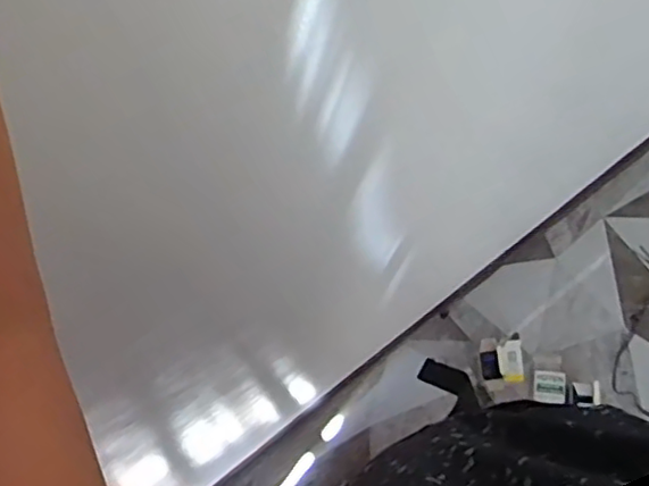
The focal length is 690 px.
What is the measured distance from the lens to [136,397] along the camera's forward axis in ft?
5.42

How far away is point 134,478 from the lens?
65.25 inches

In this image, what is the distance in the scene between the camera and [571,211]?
2.01m

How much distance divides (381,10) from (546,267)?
0.85 m

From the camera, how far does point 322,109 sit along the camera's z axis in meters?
0.73

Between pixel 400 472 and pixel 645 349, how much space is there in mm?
1534

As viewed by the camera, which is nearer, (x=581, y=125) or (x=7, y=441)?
(x=7, y=441)

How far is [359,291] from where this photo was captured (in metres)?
1.74

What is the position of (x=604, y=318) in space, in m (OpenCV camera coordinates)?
(0.768, 0.208, 1.863)

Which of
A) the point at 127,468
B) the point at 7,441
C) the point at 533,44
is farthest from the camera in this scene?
the point at 533,44

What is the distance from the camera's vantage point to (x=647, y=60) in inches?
71.54

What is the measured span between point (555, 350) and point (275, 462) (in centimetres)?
79.6

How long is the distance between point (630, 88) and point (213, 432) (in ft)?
4.75

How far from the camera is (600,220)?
1959 millimetres

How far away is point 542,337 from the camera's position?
1.83m

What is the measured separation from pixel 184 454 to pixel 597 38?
151.6 cm

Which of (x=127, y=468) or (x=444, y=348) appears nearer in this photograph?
(x=127, y=468)

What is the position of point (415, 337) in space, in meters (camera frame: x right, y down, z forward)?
(0.251, 0.262, 1.900)

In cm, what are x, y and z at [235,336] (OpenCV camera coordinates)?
(-22.5, 24.0, 178.9)

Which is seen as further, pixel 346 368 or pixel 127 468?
pixel 346 368

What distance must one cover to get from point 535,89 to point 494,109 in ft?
0.41

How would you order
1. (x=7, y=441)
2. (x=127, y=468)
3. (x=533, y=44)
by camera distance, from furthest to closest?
(x=533, y=44)
(x=127, y=468)
(x=7, y=441)

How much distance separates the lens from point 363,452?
181.7 centimetres
